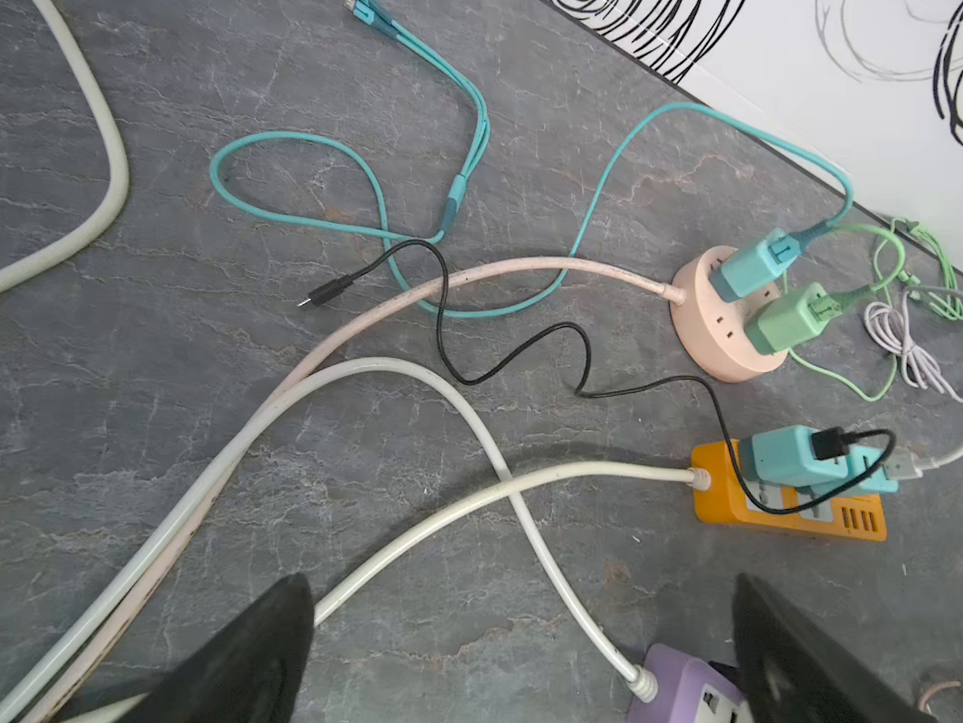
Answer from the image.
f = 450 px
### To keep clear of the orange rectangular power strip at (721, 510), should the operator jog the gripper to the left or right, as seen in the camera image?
left

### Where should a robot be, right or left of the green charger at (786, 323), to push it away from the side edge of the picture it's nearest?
right

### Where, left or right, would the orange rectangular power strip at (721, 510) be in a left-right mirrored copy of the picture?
left

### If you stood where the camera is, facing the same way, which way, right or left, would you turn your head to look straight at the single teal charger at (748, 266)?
right

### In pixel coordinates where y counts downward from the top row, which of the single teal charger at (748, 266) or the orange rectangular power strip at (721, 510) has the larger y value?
the orange rectangular power strip

